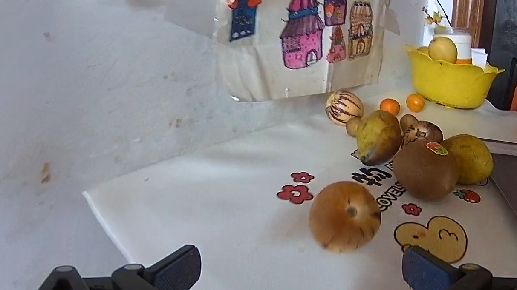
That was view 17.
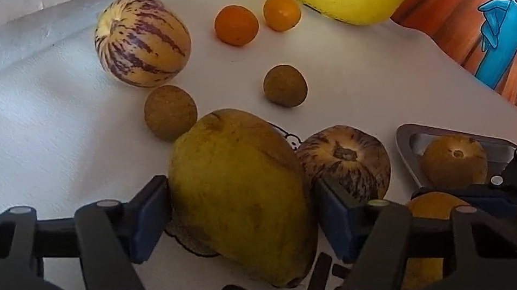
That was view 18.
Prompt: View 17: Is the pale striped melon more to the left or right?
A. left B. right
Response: B. right

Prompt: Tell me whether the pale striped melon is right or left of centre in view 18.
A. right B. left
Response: B. left

